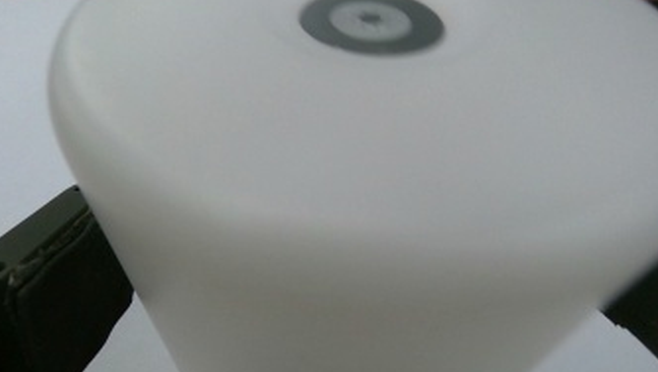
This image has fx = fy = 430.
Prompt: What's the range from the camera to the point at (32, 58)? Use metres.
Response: Around 0.256 meters.

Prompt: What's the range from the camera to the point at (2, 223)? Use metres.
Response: Around 0.175 meters.

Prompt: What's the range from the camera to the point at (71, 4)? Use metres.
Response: Around 0.303 meters.

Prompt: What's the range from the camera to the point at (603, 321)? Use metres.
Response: Around 0.163 meters.

